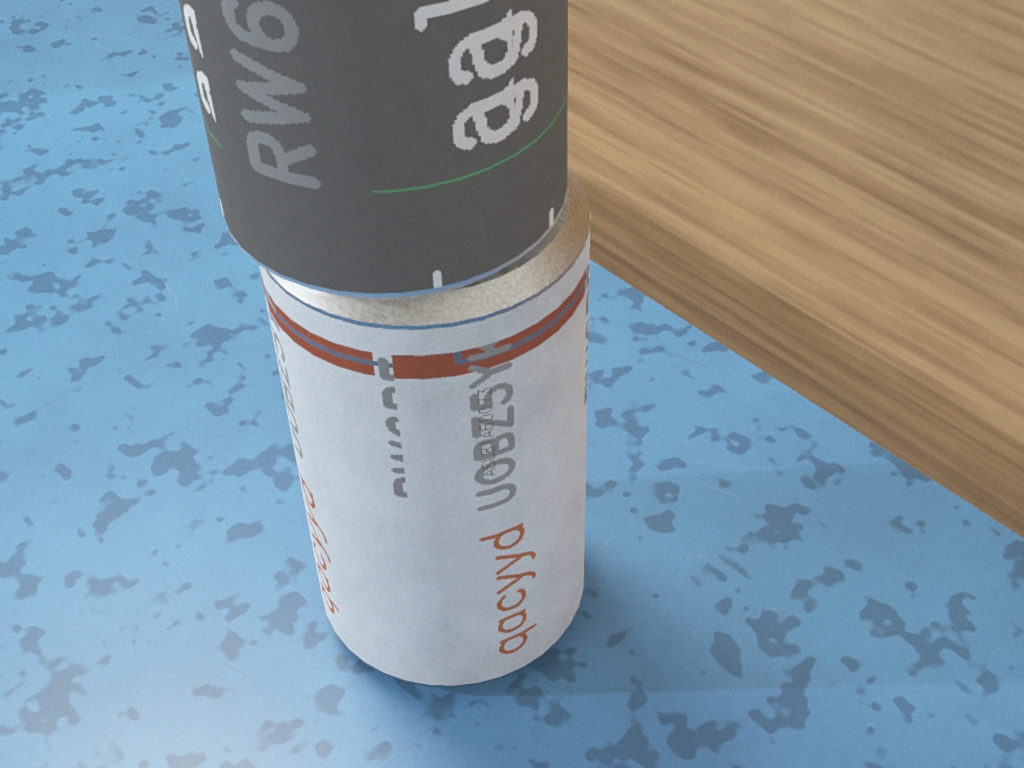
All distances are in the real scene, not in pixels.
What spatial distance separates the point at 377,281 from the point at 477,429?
43 millimetres

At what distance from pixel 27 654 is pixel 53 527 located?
0.041 meters

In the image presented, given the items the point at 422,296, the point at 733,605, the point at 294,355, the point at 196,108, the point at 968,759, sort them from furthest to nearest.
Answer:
the point at 196,108
the point at 733,605
the point at 968,759
the point at 294,355
the point at 422,296

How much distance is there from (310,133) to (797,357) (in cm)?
29.6

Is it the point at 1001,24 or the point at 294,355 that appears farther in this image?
the point at 1001,24

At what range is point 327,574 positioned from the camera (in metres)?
0.326

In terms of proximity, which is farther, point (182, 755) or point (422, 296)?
point (182, 755)

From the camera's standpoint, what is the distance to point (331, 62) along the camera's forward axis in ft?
0.705

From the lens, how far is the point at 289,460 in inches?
15.46

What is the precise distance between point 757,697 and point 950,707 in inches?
1.76

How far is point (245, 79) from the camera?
8.79 inches

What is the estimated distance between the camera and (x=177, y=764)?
1.063 ft

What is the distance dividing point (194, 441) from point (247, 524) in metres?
0.037

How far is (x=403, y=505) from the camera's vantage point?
28.8 centimetres

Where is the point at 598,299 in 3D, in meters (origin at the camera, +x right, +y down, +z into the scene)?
(0.027, -0.026, 0.439)

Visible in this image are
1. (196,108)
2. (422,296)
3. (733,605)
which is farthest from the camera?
(196,108)

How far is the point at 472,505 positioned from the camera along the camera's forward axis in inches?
11.38

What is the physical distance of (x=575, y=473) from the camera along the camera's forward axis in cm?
31.0

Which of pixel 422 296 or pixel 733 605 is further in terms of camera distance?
pixel 733 605

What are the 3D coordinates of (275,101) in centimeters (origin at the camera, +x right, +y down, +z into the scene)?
(-3.7, -4.5, 22.3)

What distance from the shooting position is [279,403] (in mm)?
409

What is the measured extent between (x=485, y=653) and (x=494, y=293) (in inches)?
4.13

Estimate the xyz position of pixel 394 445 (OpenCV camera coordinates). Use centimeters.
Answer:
(-2.3, 1.2, 27.6)
